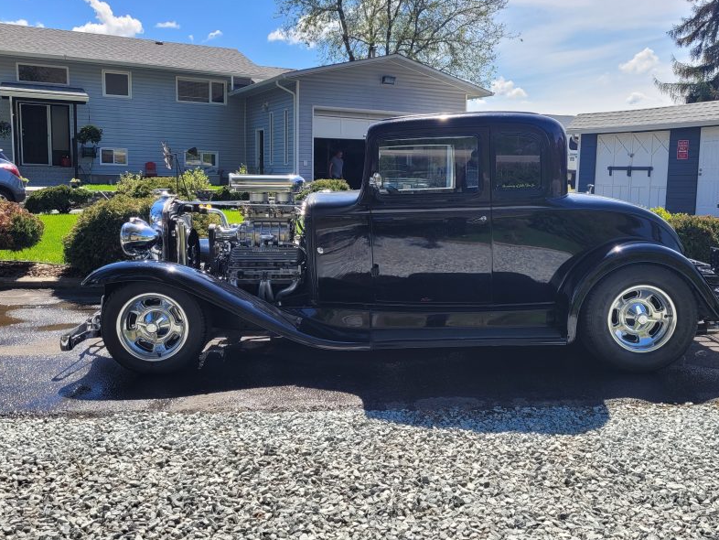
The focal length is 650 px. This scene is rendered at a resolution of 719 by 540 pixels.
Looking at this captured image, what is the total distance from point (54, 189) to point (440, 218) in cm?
1298

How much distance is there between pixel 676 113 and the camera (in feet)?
61.4

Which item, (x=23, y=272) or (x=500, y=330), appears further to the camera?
(x=23, y=272)

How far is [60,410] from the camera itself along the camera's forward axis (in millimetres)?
4213

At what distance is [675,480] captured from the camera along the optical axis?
120 inches

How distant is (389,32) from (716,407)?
29351 mm

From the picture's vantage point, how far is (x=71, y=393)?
4555 millimetres

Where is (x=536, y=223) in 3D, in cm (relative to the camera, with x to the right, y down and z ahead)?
(133, -35, 486)

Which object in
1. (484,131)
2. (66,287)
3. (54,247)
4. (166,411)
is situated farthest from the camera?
(54,247)

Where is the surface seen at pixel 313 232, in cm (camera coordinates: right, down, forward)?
(-35, -29, 505)

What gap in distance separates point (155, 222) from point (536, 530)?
4.03 meters

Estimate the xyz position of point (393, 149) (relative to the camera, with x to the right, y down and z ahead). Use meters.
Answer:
(0.27, -0.93, 5.02)

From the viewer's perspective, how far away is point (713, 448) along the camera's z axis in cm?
338

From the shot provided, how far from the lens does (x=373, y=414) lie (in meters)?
4.03

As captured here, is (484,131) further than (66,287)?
No

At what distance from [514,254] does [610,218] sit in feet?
2.59

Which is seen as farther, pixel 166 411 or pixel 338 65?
pixel 338 65

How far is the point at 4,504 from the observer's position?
9.47 feet

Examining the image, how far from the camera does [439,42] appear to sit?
3053cm

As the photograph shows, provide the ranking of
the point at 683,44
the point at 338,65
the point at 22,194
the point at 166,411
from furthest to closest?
the point at 683,44 → the point at 338,65 → the point at 22,194 → the point at 166,411

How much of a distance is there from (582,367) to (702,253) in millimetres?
4336

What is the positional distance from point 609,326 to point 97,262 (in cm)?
621

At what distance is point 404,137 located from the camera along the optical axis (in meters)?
5.00
